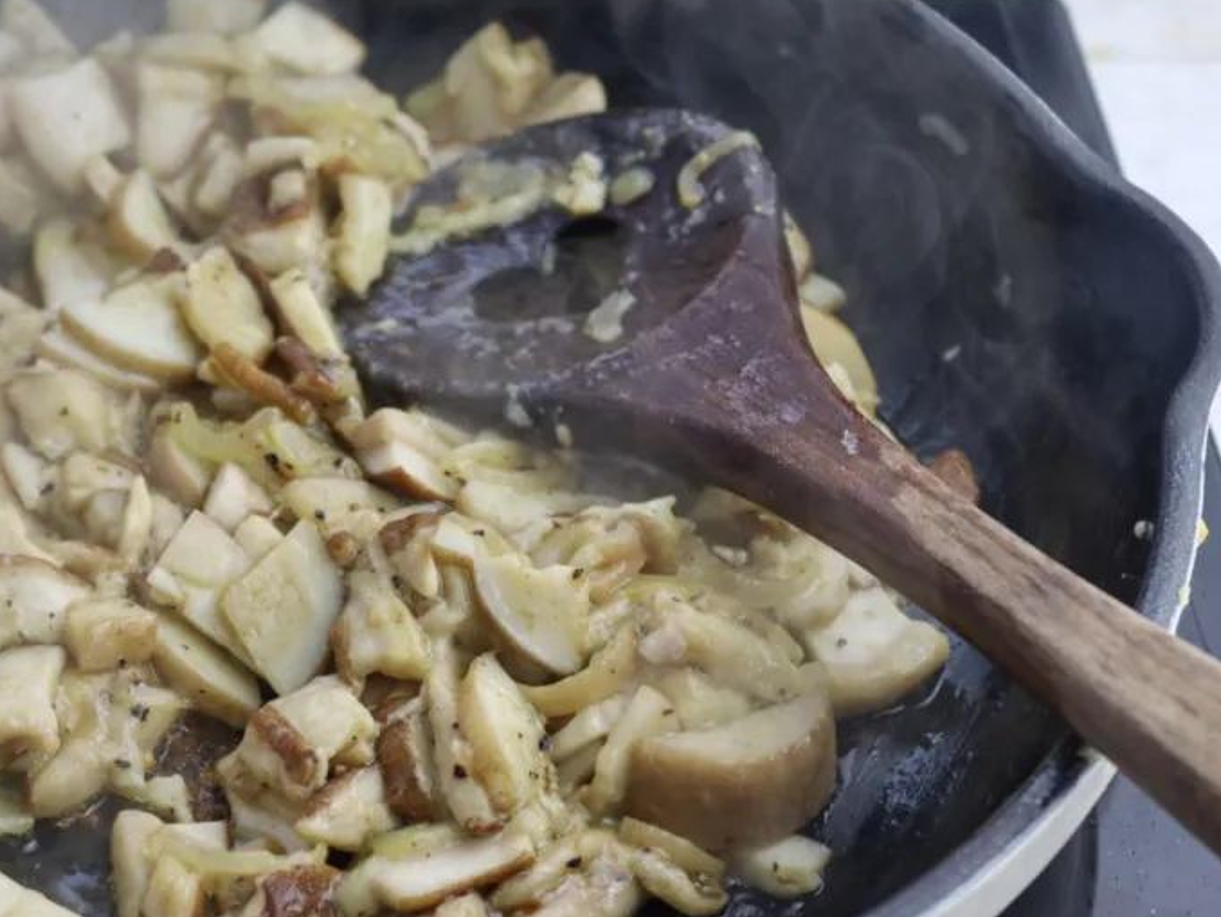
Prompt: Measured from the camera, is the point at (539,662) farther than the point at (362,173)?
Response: No

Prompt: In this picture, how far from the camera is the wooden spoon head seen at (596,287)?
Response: 45.5 cm

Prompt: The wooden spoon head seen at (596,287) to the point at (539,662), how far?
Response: 8.1 cm

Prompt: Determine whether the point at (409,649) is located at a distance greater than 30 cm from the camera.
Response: Yes

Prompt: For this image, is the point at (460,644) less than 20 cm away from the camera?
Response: No

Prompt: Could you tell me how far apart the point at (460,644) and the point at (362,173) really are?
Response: 10.1 cm

